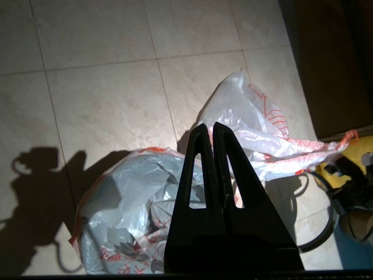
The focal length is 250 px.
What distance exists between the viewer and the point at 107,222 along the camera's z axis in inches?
17.43

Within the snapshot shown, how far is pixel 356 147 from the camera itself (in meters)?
0.673

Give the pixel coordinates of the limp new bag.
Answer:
(250, 124)

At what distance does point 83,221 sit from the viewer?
1.296 ft

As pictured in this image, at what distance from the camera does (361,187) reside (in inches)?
18.94

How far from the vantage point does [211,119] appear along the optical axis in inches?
28.23

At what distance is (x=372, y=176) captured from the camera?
1.498 feet

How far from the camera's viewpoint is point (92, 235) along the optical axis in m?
0.415

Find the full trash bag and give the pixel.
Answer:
(125, 202)

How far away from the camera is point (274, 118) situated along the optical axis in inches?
27.38
